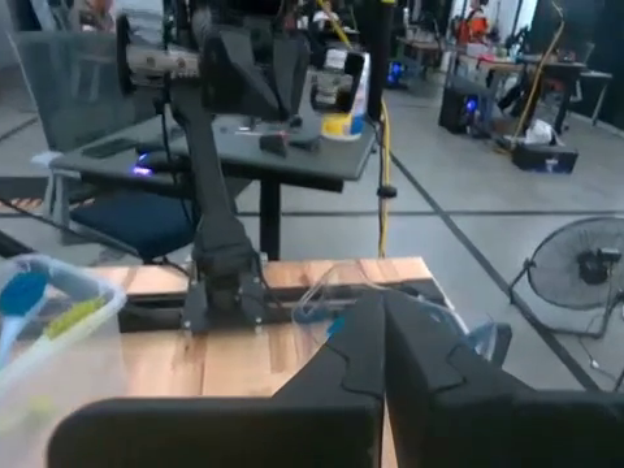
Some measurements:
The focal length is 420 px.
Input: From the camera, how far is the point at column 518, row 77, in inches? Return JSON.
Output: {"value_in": 170.9}
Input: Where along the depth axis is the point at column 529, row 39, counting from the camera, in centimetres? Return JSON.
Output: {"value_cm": 430.2}
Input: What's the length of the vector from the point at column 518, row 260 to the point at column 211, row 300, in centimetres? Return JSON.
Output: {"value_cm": 232.6}
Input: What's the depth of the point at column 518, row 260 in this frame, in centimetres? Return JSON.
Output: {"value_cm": 250.7}
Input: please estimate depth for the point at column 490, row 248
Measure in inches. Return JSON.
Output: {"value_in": 103.2}
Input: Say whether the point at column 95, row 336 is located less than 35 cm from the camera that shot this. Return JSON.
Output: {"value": false}
